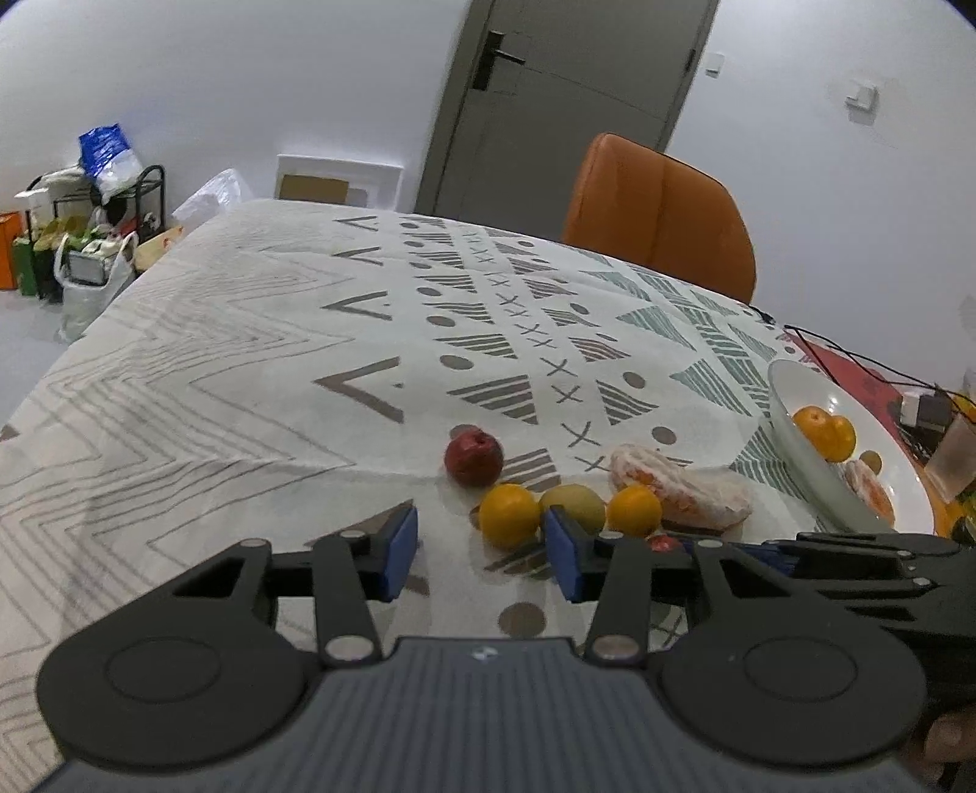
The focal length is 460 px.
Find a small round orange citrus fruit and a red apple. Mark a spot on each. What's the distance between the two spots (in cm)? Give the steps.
Small round orange citrus fruit: pixel (510, 513), depth: about 16.6 cm
Red apple: pixel (473, 458), depth: about 18.7 cm
Gap across the image: about 2.3 cm
Depth gap = 18.7 - 16.6 = 2.1 cm
Straight-line distance = sqrt(gap across the image^2 + depth gap^2) = sqrt(2.3^2 + 2.1^2) = 3.1 cm
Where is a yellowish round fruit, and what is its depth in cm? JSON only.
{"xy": [577, 499], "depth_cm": 17.5}
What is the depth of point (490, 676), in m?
0.051
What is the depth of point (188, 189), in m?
1.295
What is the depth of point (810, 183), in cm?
89.3
